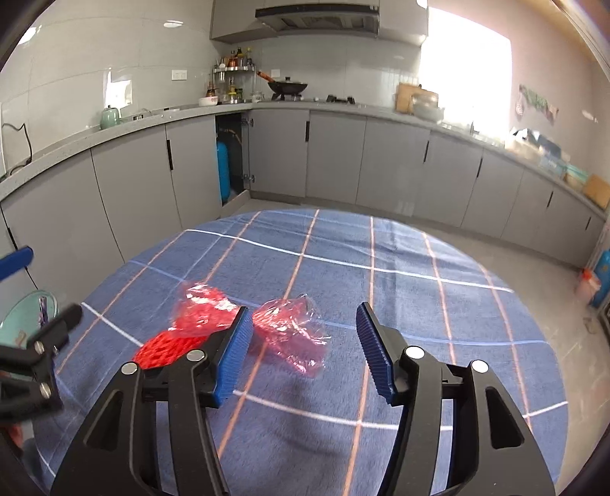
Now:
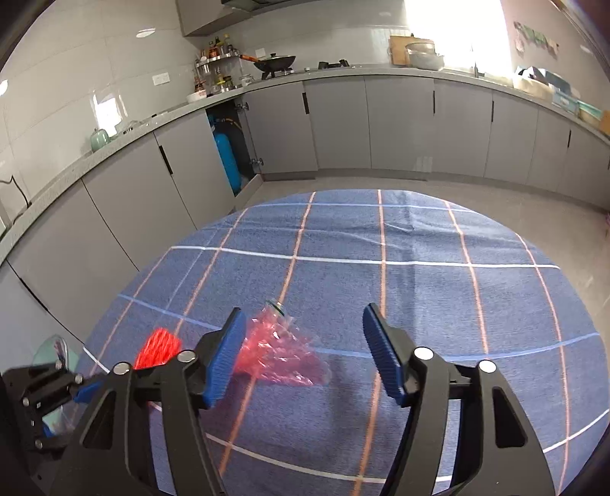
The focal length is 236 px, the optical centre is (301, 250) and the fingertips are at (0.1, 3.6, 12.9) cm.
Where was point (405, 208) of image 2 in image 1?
[391, 233]
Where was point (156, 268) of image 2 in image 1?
[173, 244]
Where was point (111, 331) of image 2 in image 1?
[121, 290]
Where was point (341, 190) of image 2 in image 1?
[341, 212]
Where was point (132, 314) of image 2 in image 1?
[146, 279]
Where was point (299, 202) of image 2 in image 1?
[306, 214]
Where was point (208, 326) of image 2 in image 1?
[226, 295]
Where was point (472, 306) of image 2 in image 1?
[439, 307]
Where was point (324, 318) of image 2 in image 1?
[326, 300]
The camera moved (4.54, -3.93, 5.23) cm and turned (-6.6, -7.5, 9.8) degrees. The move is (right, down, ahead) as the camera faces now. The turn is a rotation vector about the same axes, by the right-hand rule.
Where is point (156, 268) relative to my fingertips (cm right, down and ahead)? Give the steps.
Same point in image 1: (173, 244)
Lens distortion: too large to triangulate
Depth ≈ 26.2 cm
Right of the camera ≈ -18.7 cm
Down from the camera ≈ 2.4 cm
From the fingertips = (right, down, depth) - fingertips = (-18.7, 2.4, 26.2) - (0.1, 3.6, 12.9) = (-18.8, -1.2, 13.3) cm
Between the fingers? no
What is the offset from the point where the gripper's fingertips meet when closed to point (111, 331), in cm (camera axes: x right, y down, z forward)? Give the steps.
Same point in image 1: (121, 290)
Lens distortion: too large to triangulate
Depth ≈ 19.4 cm
Right of the camera ≈ -22.0 cm
Down from the camera ≈ 9.4 cm
From the fingertips = (right, down, depth) - fingertips = (-22.0, 9.4, 19.4) - (0.1, 3.6, 12.9) = (-22.1, 5.8, 6.5) cm
Between the fingers? no
